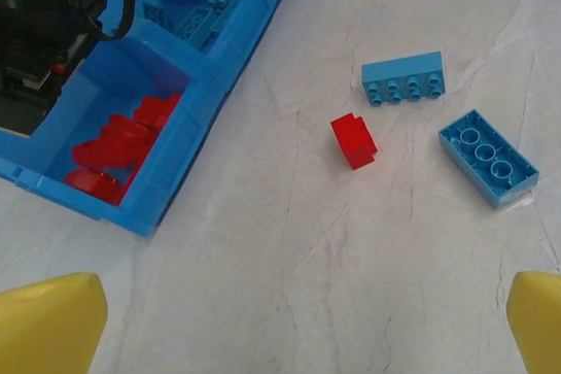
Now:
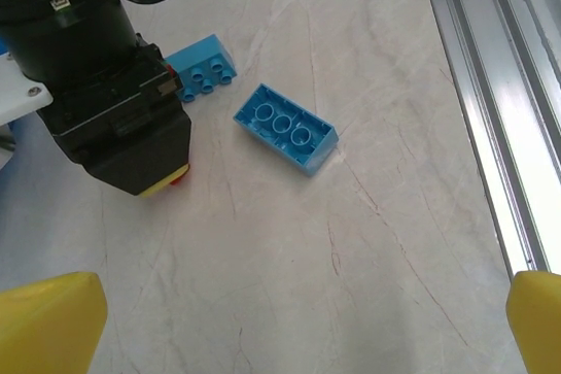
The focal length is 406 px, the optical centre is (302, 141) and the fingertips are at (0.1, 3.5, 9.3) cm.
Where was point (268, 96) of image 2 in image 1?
[476, 122]
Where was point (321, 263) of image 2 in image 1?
[484, 291]
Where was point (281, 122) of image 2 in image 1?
[483, 150]
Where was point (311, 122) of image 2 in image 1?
[515, 159]
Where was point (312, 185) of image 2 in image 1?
[494, 217]
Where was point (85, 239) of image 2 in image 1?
[275, 189]
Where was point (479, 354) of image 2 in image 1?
out of view
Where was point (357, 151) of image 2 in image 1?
[552, 202]
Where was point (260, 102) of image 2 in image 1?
[467, 126]
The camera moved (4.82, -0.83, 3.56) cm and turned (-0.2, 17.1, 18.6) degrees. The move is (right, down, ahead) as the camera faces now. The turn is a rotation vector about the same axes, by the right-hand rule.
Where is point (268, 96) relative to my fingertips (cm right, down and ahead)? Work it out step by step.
Match in image 1: (476, 122)
Lens distortion: small
Without the rotation = (476, 122) rotated by (0.2, -17.1, -18.6) degrees = (333, 90)
Parallax in x = 333 - 268 = 65 px
Pixels from centre = 333 - 302 = 31 px
Depth = (focal length * move right - pixels from centre * move ahead) / parallax = (406 * 4.82 - 31 * 3.56) / 65 = (1956.92 - 110.36) / 65 = 1846.56 / 65 = 28.4 cm
Right of the camera = (x - centre x) * depth / focal length = (268 - 302) * 28.4 / 406 = -2.4 cm
Down from the camera = (y - centre y) * depth / focal length = (96 - 141) * 28.4 / 406 = -3.1 cm
From the fingertips = (right, down, depth) - fingertips = (-2.4, -3.1, 28.4) - (0.1, 3.5, 9.3) = (-2.5, -6.6, 19.1) cm
Between the fingers? no
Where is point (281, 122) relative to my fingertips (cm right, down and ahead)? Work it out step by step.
Match in image 1: (483, 150)
Lens distortion: small
Without the rotation = (483, 150) rotated by (0.2, -17.1, -18.6) degrees = (347, 113)
Parallax in x = 347 - 281 = 66 px
Pixels from centre = 347 - 302 = 45 px
Depth = (focal length * move right - pixels from centre * move ahead) / parallax = (406 * 4.82 - 45 * 3.56) / 66 = (1956.92 - 160.2) / 66 = 1796.72 / 66 = 27.2 cm
Right of the camera = (x - centre x) * depth / focal length = (281 - 302) * 27.2 / 406 = -1.4 cm
Down from the camera = (y - centre y) * depth / focal length = (122 - 141) * 27.2 / 406 = -1.3 cm
From the fingertips = (right, down, depth) - fingertips = (-1.4, -1.3, 27.2) - (0.1, 3.5, 9.3) = (-1.5, -4.8, 17.9) cm
Between the fingers? no
